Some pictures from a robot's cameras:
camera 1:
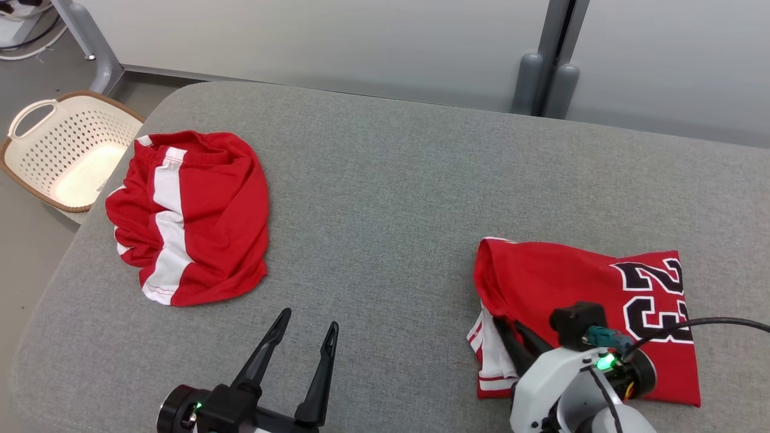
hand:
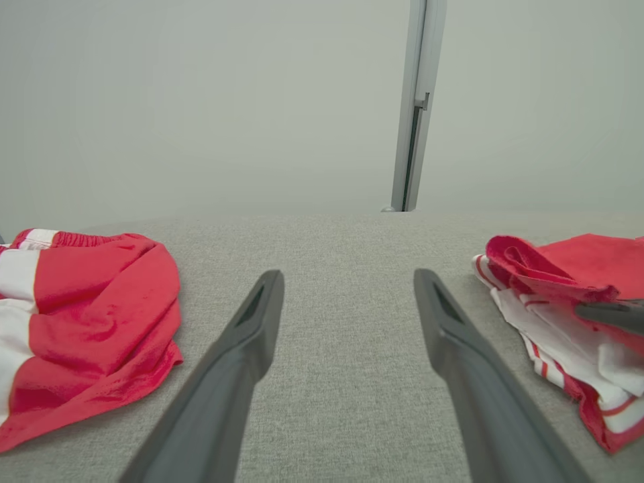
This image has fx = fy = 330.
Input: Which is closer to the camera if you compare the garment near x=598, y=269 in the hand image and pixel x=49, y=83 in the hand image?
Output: garment near x=598, y=269 in the hand image
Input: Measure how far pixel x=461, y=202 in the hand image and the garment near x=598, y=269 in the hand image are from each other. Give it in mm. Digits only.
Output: 584
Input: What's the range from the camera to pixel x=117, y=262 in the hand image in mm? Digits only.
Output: 288
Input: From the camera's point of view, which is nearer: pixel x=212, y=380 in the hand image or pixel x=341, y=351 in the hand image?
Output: pixel x=212, y=380 in the hand image
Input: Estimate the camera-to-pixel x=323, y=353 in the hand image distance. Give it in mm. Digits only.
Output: 235
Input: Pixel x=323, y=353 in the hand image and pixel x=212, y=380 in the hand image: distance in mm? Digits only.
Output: 177
